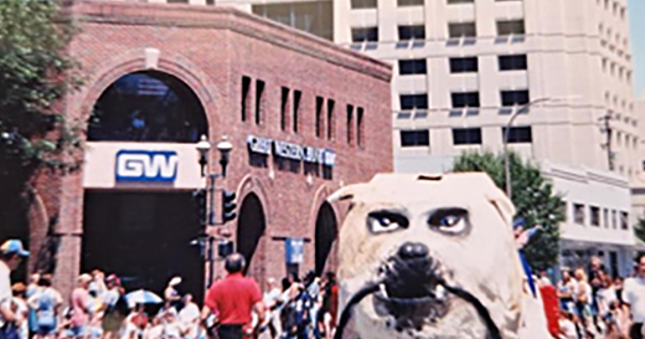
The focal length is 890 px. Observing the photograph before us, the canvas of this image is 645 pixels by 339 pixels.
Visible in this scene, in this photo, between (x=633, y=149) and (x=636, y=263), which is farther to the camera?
(x=633, y=149)

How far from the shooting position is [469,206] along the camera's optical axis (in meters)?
10.1

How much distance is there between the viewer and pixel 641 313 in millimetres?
10948

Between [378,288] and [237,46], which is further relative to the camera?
[237,46]

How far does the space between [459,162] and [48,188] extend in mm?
26525

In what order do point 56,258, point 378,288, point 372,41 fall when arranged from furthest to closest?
point 372,41 > point 56,258 > point 378,288

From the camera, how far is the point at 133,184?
26.8 m

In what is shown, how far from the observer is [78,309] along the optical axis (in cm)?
1610

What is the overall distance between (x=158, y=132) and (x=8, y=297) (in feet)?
62.1

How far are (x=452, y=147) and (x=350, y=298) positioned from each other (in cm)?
5065

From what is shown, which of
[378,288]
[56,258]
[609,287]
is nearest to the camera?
[378,288]

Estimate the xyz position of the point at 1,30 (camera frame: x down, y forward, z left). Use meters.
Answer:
(-3.45, 22.38, 7.97)

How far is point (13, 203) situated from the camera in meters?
26.1

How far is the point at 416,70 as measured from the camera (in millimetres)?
60914

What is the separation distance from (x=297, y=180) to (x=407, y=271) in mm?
21662

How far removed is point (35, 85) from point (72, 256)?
4.98 meters

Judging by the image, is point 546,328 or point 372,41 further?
point 372,41

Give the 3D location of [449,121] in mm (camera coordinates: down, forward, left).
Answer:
(-3274, 60223, -8606)

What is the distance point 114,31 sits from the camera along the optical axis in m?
27.5

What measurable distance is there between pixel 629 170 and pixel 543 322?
197 feet

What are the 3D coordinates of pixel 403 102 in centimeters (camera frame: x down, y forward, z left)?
(-460, 6118, -558)

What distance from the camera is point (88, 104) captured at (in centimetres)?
2662

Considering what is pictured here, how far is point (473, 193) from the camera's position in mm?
10352
